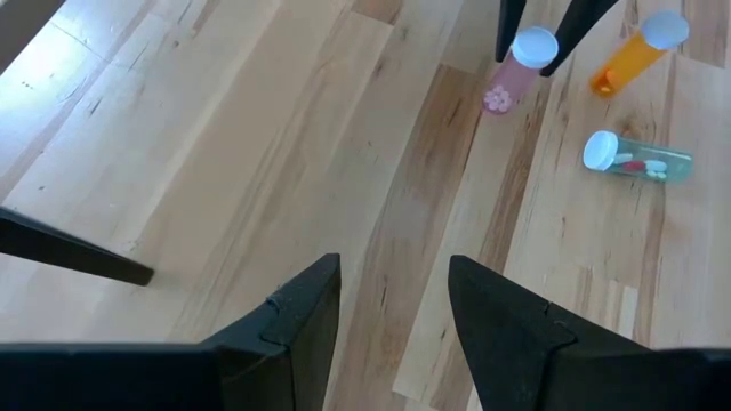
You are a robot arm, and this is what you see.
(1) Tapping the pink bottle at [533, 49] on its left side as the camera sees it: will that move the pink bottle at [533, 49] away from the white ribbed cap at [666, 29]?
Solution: no
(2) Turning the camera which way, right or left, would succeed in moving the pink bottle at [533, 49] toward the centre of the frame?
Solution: right
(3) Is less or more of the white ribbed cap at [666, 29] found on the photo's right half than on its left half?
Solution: more
